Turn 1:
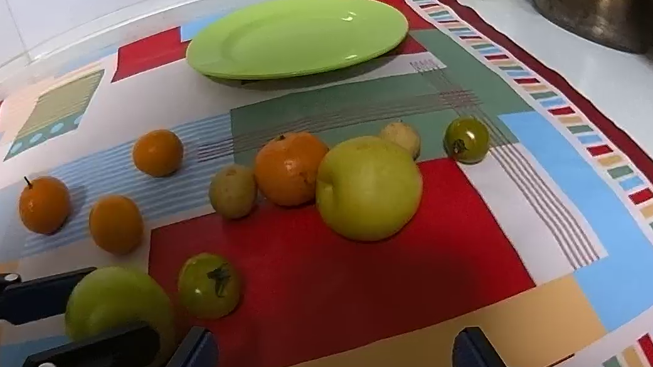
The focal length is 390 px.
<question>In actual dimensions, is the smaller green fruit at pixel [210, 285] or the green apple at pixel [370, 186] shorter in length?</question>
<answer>The smaller green fruit.</answer>
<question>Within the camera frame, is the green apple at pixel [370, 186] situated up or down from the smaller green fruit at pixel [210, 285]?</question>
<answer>Up.</answer>
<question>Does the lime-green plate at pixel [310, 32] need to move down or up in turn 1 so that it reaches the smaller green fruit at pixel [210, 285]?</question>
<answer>Down.</answer>
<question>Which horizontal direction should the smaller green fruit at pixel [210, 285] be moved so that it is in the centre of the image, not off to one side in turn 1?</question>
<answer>Right.</answer>
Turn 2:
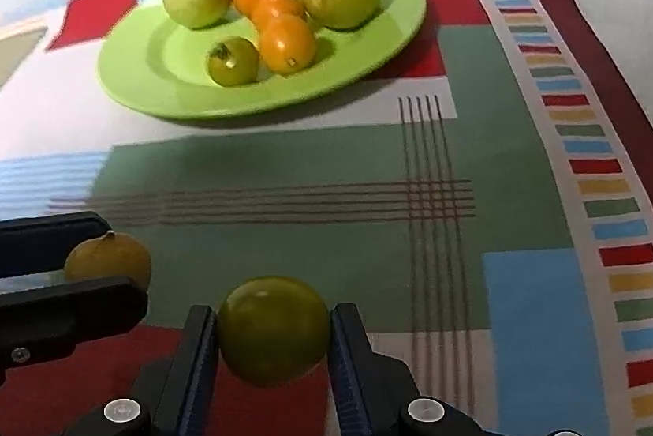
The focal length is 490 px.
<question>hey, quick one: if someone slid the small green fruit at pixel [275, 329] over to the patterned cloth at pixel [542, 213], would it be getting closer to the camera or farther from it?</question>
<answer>Farther.</answer>
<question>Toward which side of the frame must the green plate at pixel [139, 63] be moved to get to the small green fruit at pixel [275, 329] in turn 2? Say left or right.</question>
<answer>Right.</answer>
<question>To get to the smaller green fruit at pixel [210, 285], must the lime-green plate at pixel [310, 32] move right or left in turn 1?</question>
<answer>Left.</answer>
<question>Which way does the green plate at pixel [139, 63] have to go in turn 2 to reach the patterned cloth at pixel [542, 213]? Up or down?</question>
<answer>Down.</answer>
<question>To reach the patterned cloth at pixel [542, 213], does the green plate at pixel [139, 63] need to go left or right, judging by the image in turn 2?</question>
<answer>Right.</answer>
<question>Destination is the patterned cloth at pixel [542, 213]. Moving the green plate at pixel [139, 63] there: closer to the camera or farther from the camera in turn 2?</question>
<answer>Closer.</answer>
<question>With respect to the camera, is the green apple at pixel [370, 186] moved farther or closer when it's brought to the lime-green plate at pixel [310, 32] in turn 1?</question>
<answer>Farther.</answer>
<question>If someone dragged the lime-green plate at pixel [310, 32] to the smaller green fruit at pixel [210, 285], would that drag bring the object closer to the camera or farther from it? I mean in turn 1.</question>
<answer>Closer.</answer>
